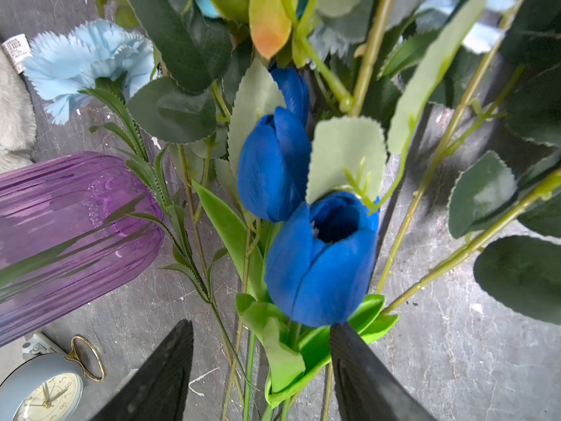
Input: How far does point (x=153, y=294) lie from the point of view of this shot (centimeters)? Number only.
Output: 23.7
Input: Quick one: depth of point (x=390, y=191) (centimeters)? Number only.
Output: 12.8
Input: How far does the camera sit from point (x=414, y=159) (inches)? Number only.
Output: 5.1
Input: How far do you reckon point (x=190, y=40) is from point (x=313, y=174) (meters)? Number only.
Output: 0.075
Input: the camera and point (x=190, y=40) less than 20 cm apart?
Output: yes
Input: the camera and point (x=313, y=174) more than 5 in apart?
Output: no
